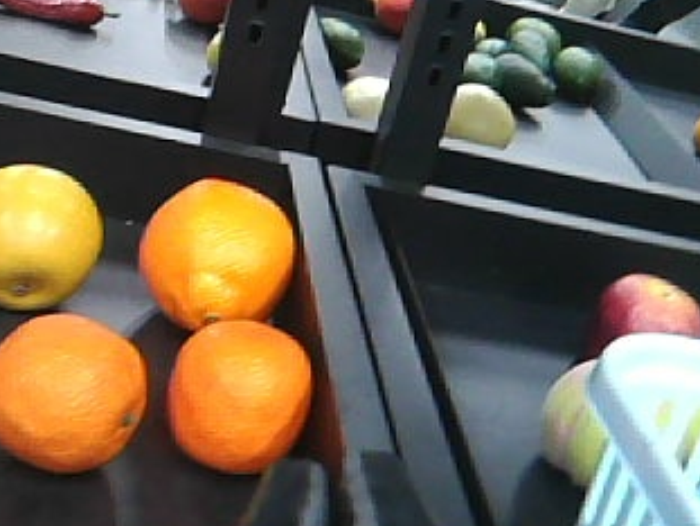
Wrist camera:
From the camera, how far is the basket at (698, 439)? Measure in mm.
Depth: 495 millimetres.
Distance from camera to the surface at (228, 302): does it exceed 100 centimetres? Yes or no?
No.
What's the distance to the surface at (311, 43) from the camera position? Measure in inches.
It's 43.0 inches away.
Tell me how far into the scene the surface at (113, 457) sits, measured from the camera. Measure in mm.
Its depth is about 529 millimetres.
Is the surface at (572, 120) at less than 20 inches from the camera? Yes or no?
No.
